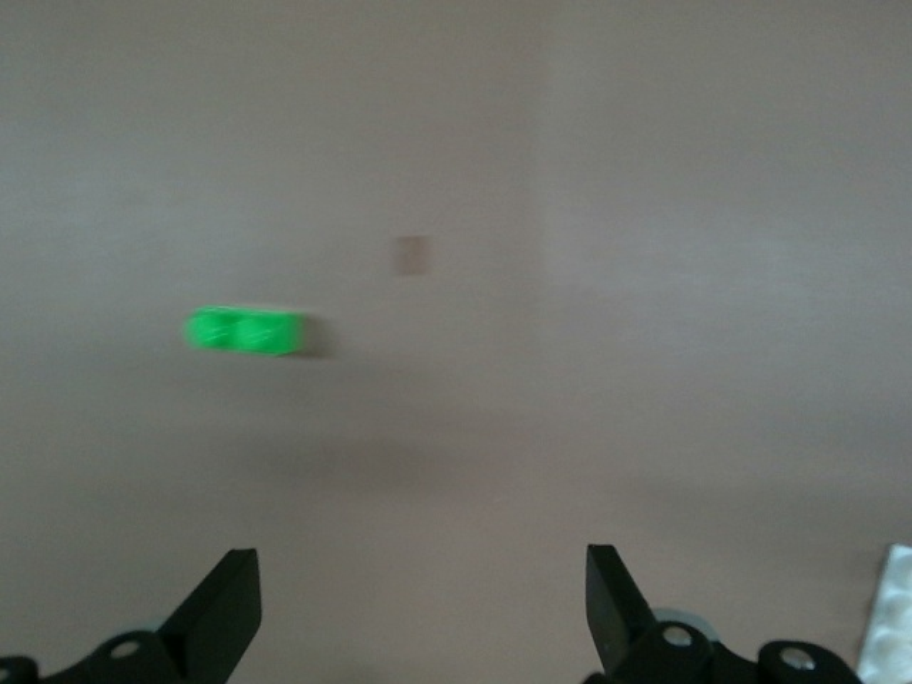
[request] Tell me how to nudge the arm so it's aiming right at the green brick.
[reply] 5.6 inches left, 2.1 inches up
[request] How much approach distance remains between the fingertips and the green brick?
[reply] 9.2 inches
